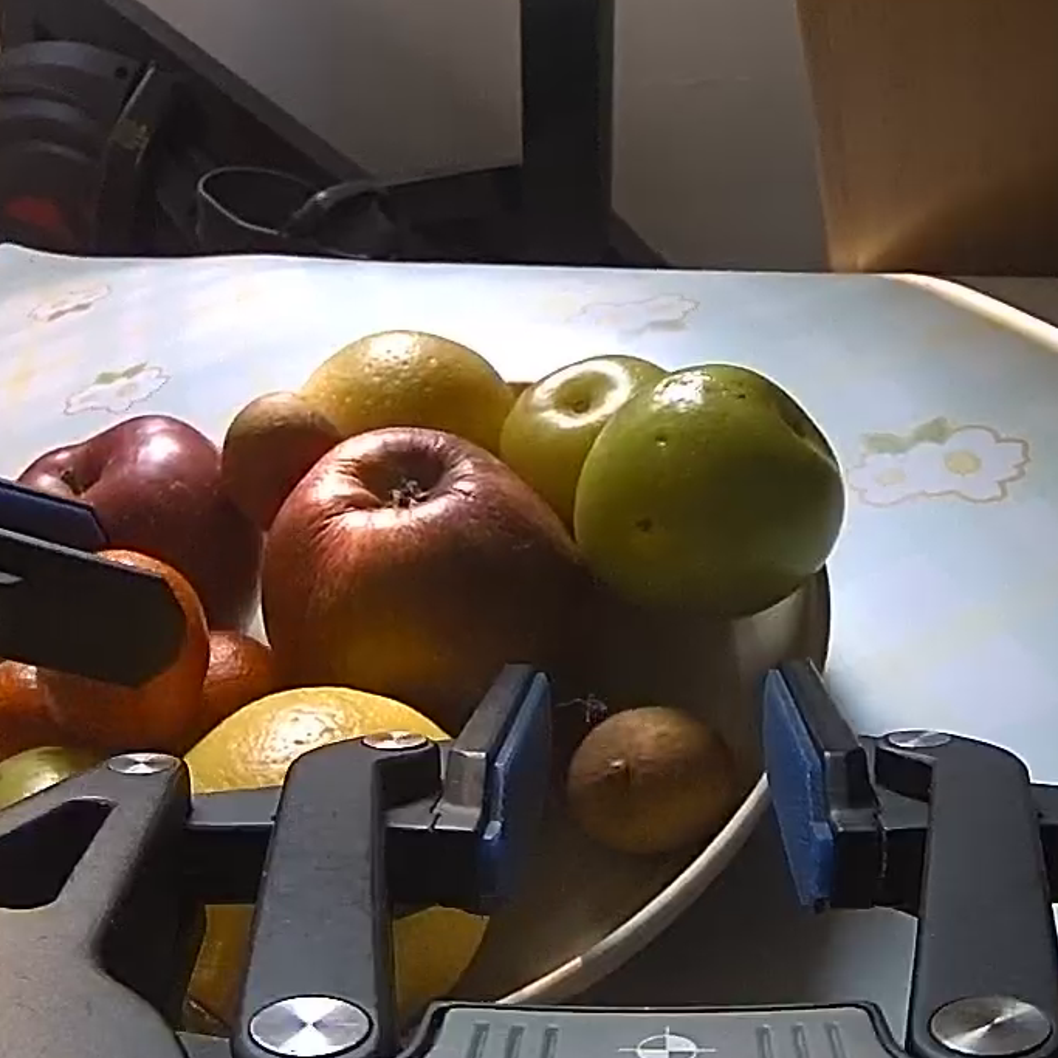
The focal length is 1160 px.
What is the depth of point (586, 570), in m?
0.202
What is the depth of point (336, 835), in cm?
8.1
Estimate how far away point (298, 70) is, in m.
1.195
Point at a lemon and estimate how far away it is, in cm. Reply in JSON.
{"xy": [383, 378], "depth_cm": 24.8}
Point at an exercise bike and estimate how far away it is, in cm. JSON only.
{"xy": [107, 141], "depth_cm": 94.8}
